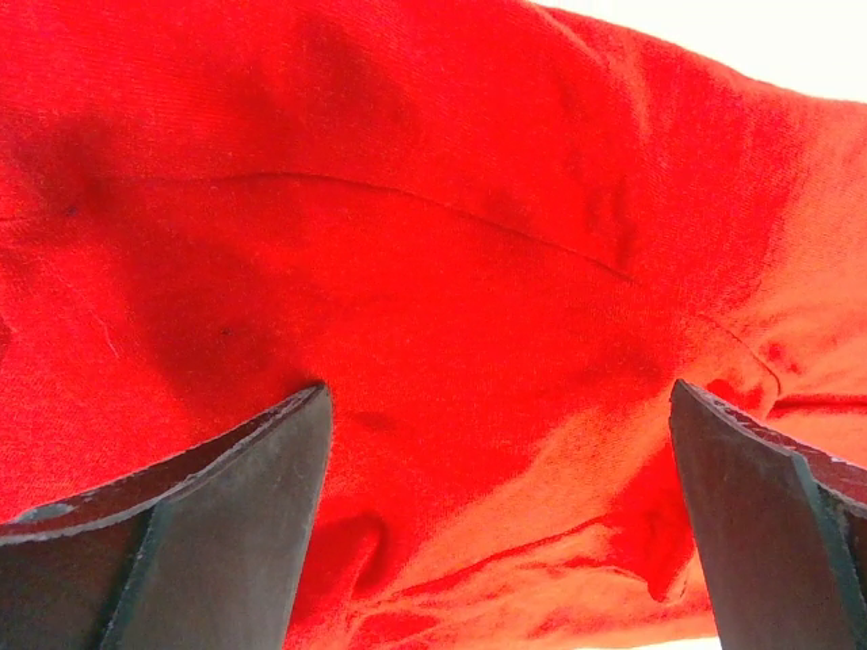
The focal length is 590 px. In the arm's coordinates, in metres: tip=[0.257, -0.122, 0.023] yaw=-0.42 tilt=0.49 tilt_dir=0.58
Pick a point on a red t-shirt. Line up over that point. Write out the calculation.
Red t-shirt: at (461, 206)
Where the gripper would land: (482, 365)
Error right in the image ~ -0.003 m
Error up in the image ~ 0.044 m
Image right, in the arm's axes = (cos(yaw), sin(yaw)) = (cos(-0.42), sin(-0.42)) = (0.913, -0.408)
Image up, in the arm's axes = (-sin(yaw), cos(yaw)) = (0.408, 0.913)
Move = error right * image right + error up * image up = -0.003 * (0.913, -0.408) + 0.044 * (0.408, 0.913) = (0.015, 0.041) m
New position = tip + move = (0.257, -0.122) + (0.015, 0.041) = (0.272, -0.081) m
Distance to move = sqrt(0.015**2 + 0.041**2) = 0.044 m
Lined up already (within 0.02 m)? 0.044 >= 0.02, so no
